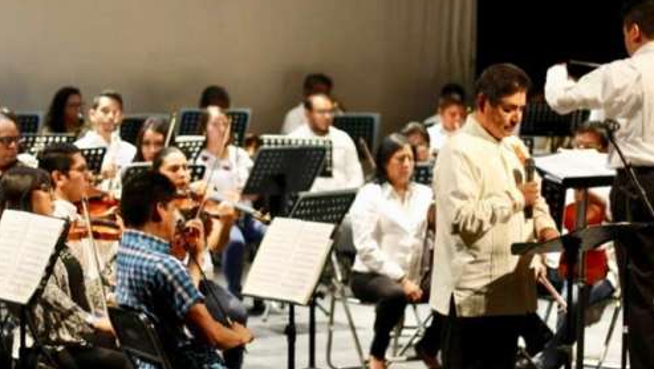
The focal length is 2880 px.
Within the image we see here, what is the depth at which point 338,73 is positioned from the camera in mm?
24575

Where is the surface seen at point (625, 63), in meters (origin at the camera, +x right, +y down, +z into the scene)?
(1.04, -0.42, 10.00)

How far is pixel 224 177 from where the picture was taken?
666 inches

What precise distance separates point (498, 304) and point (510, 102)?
2.11ft

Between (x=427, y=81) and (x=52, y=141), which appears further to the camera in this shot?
(x=427, y=81)

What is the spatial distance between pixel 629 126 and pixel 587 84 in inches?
8.8

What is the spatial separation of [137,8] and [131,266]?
13.9 meters

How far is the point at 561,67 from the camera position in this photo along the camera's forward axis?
32.4ft

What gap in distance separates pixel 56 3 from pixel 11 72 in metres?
0.70

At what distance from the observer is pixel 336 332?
1578 cm

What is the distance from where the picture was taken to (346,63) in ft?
80.9

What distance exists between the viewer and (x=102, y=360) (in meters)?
10.1

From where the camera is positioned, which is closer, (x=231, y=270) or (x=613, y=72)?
(x=613, y=72)

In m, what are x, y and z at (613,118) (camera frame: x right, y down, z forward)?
(1.00, -0.23, 10.06)

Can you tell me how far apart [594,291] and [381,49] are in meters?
11.5

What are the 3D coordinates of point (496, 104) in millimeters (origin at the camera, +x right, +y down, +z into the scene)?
(541, -256, 9183)

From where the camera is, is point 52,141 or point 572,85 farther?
point 52,141

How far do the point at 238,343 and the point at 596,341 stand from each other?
6828 millimetres

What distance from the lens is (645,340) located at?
9959mm

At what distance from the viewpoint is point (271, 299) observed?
31.9 ft

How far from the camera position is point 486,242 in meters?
9.18

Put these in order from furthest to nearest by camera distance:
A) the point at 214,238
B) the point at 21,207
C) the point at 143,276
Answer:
the point at 214,238 → the point at 21,207 → the point at 143,276

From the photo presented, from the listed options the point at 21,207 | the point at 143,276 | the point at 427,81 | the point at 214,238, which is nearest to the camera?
the point at 143,276
